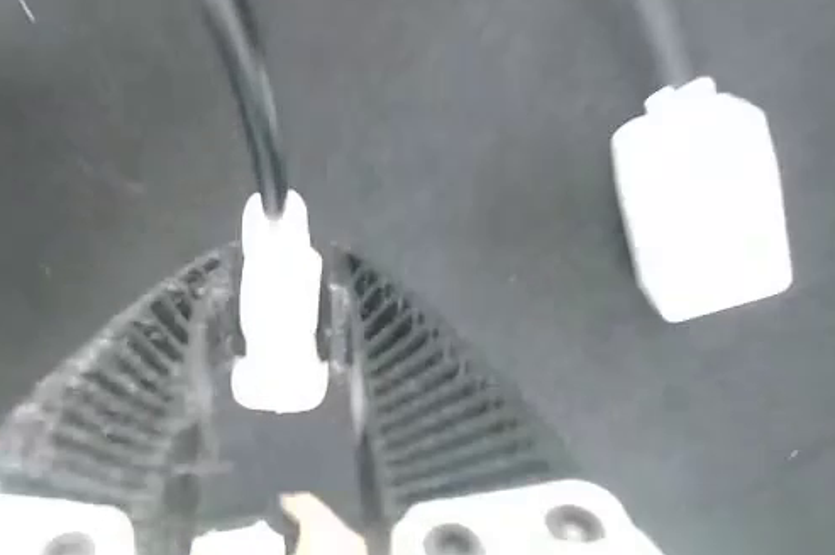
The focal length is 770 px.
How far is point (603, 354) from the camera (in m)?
0.21
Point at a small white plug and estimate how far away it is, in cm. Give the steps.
Pixel: (282, 378)
Edges: (239, 302), (319, 302)
Size in the image = 319 − 239 = 80 px
Actual size ≈ 1.3 cm
Depth = focal length × actual size ÷ size in the image = 770 × 1.3 ÷ 80 = 12.5 cm
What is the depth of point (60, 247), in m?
0.21
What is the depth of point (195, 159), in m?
0.20
